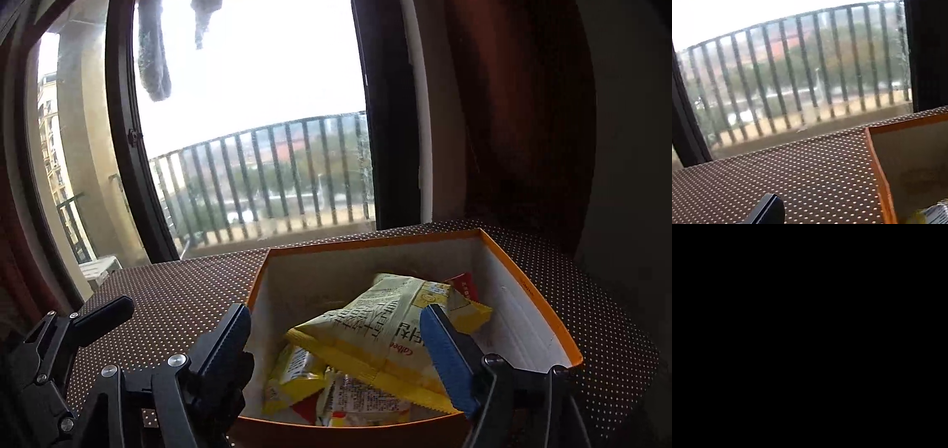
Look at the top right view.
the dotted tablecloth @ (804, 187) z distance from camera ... 432 mm
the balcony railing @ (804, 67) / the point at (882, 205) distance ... 505 mm
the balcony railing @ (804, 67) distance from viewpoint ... 745 mm
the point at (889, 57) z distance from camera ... 737 mm
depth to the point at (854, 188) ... 395 mm
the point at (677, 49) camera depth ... 704 mm
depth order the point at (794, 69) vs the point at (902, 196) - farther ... the point at (794, 69)
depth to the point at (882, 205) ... 328 mm
